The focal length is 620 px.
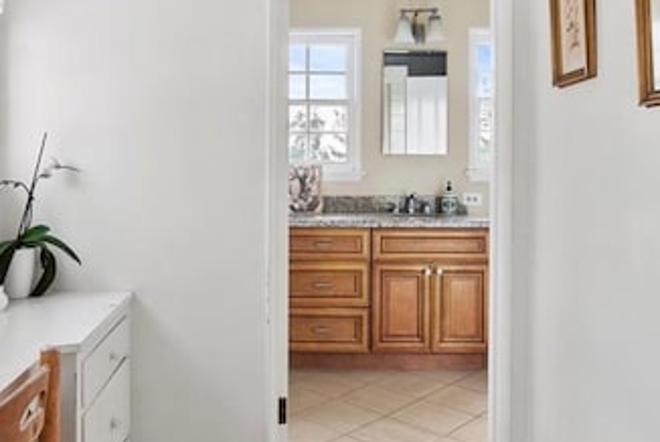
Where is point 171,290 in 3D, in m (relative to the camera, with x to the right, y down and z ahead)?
(-0.56, 0.24, 2.11)

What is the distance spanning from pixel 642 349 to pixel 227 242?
4.07 ft

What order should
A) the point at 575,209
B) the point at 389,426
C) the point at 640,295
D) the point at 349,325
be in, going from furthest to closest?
the point at 349,325 > the point at 389,426 > the point at 575,209 > the point at 640,295

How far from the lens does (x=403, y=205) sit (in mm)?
4301

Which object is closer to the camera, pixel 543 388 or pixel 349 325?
pixel 543 388

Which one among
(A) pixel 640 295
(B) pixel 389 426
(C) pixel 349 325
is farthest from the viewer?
(C) pixel 349 325

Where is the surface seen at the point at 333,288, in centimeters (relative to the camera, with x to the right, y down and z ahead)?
(0, 40, 376)

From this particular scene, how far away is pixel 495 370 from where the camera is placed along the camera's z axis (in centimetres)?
226

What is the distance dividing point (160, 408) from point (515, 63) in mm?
1714

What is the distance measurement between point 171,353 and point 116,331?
0.29 metres

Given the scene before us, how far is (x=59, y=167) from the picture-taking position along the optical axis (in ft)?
6.67

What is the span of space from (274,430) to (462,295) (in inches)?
77.4

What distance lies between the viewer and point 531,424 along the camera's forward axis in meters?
2.23

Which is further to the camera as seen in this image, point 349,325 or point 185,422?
point 349,325

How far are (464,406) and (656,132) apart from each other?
7.29 feet

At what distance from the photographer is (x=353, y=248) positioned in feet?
12.3

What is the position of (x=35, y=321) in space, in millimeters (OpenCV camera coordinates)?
(-835, 284, 1667)

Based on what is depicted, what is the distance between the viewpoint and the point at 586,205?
72.3 inches

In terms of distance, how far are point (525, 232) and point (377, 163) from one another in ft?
7.13

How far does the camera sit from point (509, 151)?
2.20m

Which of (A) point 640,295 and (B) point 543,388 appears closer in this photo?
(A) point 640,295

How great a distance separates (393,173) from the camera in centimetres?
434

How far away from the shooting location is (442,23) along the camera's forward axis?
4.26 meters
